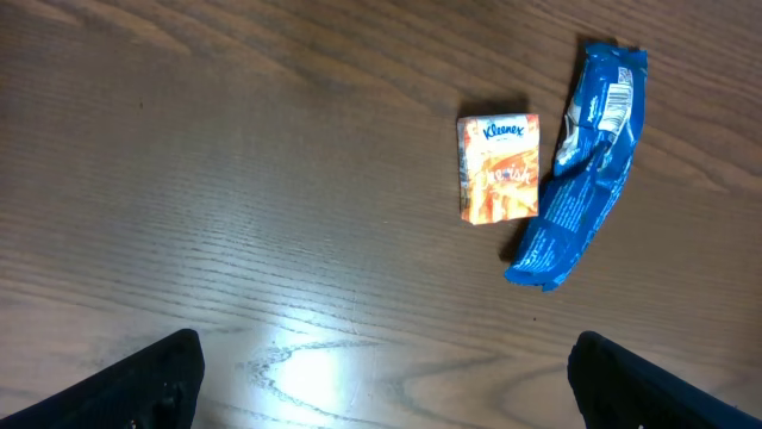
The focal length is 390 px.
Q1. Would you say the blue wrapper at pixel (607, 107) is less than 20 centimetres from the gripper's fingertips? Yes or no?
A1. No.

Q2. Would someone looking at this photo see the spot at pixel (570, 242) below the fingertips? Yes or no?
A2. No.

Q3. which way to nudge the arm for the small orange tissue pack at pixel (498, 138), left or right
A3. right

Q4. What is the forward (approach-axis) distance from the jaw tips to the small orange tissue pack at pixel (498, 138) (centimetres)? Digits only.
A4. 18.6

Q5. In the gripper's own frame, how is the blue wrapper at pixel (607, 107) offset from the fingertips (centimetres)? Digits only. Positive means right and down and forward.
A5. 15.9, -2.1, 20.7

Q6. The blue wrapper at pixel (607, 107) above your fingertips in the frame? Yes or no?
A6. Yes.

